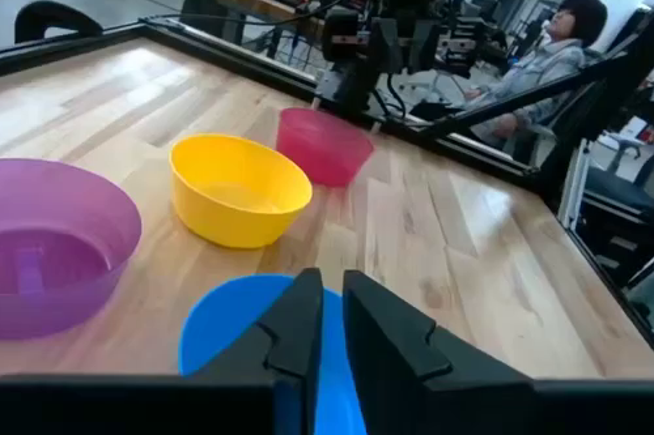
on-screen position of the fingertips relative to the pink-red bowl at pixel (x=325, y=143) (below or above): Below
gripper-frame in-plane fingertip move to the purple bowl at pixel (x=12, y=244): 185 mm left, 45 mm down
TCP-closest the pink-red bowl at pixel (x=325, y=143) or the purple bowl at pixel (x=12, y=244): The purple bowl
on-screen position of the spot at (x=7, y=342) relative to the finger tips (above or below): Below
